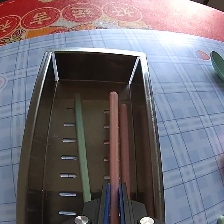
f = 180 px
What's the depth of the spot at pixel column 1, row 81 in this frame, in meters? The camera is 0.179 m from the spot at pixel column 1, row 81.
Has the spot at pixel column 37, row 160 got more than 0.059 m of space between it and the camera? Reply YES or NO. YES
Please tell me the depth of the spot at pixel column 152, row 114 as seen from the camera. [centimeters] Somewhere near 13.2 cm.
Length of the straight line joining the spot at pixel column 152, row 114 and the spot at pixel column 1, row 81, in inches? Close to 6.9 in.
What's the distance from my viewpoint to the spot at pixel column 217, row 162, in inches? Estimated at 6.4 in.
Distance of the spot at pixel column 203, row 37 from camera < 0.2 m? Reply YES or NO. NO
